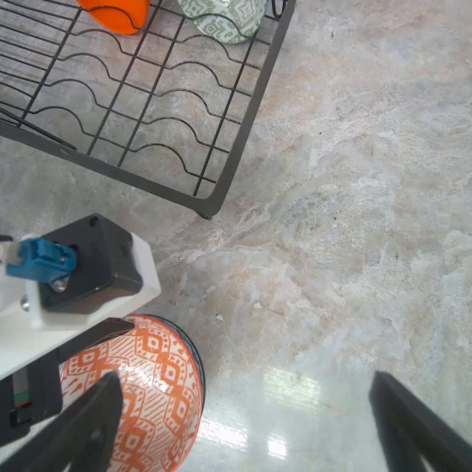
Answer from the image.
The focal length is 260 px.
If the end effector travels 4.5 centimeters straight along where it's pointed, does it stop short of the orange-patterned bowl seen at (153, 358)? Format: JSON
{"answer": true}
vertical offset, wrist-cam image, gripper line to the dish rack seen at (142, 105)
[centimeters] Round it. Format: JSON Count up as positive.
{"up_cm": 8}
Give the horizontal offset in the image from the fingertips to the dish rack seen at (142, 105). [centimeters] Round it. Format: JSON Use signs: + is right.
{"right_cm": -12}
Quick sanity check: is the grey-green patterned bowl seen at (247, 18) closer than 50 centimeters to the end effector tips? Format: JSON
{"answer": true}
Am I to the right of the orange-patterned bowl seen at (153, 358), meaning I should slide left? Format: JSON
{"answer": true}
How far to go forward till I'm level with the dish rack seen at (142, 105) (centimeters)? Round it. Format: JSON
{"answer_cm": 30}
